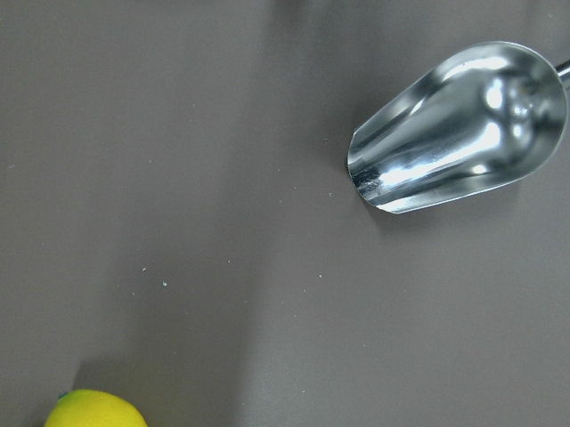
what depth is the point at (x=128, y=173) at
Options: 0.083m | 0.318m | 0.042m | 0.162m

0.318m

depth from camera for the point at (x=411, y=217)
Options: 2.246m | 0.610m | 0.318m | 1.170m

0.318m

distance from camera to the point at (x=53, y=83)?
Options: 0.218m | 0.320m

0.320m

Is the gap between the camera and the point at (x=405, y=255) smaller than 0.19m?
Options: Yes | No

No

Give the 3D distance separating the point at (x=415, y=101) and the point at (x=381, y=64).
Options: 0.030m | 0.070m | 0.046m

0.046m

Tell me the distance between the point at (x=128, y=173) and the point at (x=334, y=207).
Options: 0.161m | 0.326m

0.161m

How far away from the viewer does the point at (x=415, y=101) sit?
Options: 0.200m | 0.449m | 0.300m

0.300m

